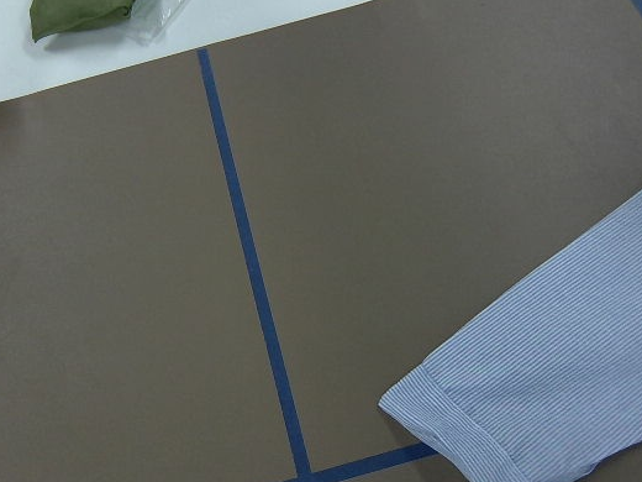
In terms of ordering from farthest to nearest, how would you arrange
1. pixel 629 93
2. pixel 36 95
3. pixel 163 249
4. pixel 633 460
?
pixel 36 95 → pixel 629 93 → pixel 163 249 → pixel 633 460

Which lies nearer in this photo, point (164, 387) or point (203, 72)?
point (164, 387)

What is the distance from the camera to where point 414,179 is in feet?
1.580

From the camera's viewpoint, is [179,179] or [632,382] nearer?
[632,382]

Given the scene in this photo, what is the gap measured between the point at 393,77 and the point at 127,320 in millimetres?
311

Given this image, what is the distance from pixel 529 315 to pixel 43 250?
0.393 m

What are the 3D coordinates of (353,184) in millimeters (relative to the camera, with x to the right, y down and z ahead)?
(27, -47, 483)

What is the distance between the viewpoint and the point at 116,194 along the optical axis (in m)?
0.493

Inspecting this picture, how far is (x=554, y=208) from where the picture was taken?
0.464m

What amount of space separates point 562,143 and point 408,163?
128 millimetres

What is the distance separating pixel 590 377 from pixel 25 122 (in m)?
0.522

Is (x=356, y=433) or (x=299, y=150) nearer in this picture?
(x=356, y=433)

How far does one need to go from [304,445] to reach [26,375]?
222mm

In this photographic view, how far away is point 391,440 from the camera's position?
1.319ft

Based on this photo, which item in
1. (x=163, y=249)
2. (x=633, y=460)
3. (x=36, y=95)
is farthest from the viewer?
(x=36, y=95)

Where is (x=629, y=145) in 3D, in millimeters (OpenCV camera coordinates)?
(253, -79, 482)

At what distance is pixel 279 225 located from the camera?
0.472 m

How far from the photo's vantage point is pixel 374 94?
517mm

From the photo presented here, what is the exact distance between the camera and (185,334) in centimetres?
44.1

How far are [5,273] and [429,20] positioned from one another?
437 millimetres

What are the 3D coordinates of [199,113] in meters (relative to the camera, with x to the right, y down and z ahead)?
(-0.110, -0.116, 0.521)

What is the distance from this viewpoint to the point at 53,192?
49.7cm

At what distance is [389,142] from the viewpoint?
1.629 feet
